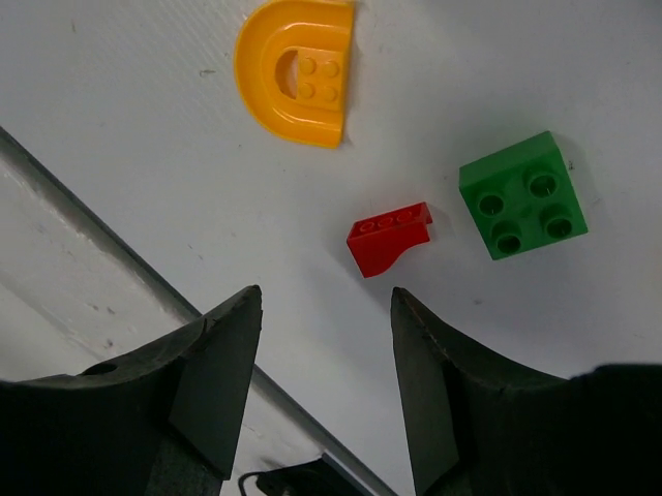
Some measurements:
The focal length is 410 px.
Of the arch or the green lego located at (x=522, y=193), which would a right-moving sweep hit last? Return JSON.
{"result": "the green lego"}
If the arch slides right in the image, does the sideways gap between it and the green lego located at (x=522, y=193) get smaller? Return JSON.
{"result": "yes"}
